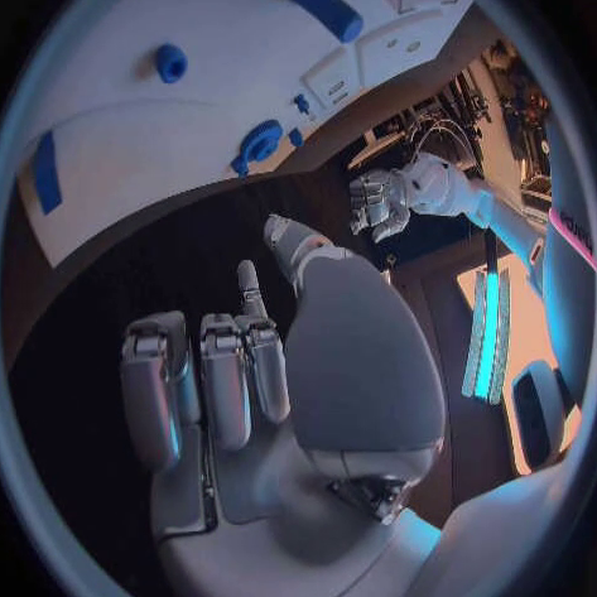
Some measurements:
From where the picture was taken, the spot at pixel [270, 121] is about 6.4 in away.
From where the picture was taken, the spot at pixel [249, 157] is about 7.5 in away.
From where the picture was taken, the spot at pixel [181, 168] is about 5.1 in away.
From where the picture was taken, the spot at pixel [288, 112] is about 6.7 in away.
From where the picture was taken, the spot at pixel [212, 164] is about 6.6 in away.
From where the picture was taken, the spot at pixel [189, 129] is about 3.8 in away.
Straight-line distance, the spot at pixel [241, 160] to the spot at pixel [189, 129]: 4.2 in.
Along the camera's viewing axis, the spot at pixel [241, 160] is 7.6 in out.
